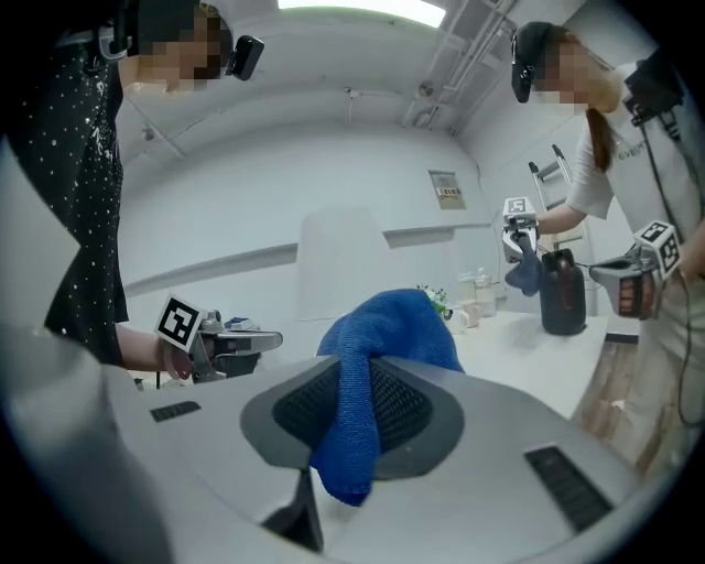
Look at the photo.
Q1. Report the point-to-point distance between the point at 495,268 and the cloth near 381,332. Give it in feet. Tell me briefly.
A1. I'd say 8.3 ft.

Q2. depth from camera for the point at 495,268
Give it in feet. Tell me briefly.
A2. Close to 6.0 ft.

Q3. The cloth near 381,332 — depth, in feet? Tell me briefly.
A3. That's 0.3 ft.

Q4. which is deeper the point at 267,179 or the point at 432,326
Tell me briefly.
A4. Looks like the point at 267,179.

